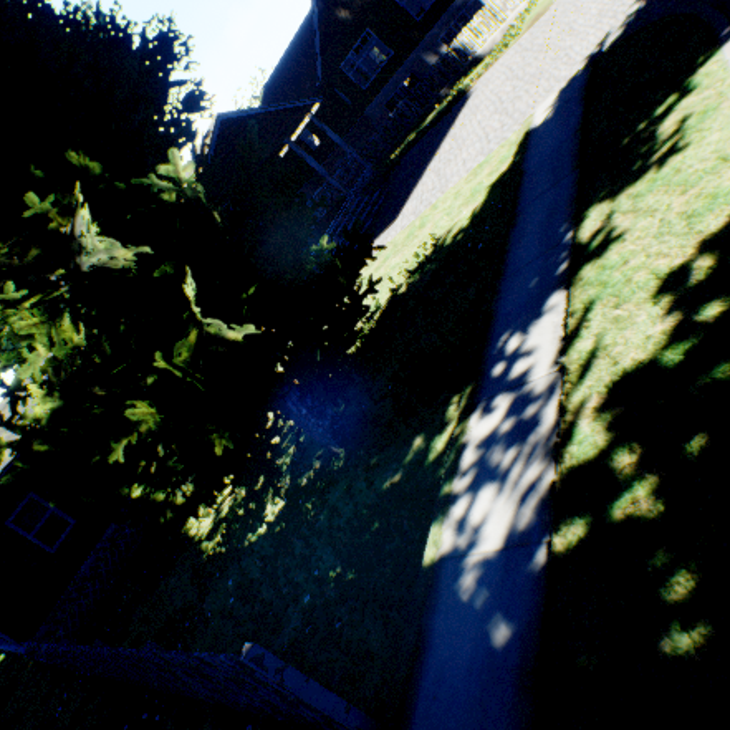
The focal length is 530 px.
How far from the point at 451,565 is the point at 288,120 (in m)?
20.2

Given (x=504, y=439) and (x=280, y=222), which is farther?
(x=280, y=222)

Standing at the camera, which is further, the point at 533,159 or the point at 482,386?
the point at 533,159

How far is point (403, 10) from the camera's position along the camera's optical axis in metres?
27.9

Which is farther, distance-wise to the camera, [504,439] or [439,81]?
[439,81]

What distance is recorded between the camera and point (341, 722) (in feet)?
14.0

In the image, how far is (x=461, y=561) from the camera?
4.73 m

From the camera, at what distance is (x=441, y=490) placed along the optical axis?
5549mm

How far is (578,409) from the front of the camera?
4.75 metres

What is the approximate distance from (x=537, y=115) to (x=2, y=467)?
51.8 feet

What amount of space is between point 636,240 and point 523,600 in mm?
3668

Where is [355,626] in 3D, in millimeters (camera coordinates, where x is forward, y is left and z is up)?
(5399, 129, -2496)

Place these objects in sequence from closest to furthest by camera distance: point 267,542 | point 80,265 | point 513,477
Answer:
point 513,477
point 80,265
point 267,542

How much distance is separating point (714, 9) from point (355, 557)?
8.77 m

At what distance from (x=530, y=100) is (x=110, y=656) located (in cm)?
1373

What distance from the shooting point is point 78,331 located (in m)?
5.56

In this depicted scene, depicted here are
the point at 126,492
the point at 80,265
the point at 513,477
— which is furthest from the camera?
the point at 126,492

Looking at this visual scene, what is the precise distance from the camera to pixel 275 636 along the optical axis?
6564 millimetres

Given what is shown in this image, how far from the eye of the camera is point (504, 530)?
4572mm

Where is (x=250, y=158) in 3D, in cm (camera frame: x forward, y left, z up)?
(606, 138, 250)

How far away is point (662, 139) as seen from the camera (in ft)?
21.0

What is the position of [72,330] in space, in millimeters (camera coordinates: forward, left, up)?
(5467, 3213, 384)

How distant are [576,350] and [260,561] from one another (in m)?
5.35
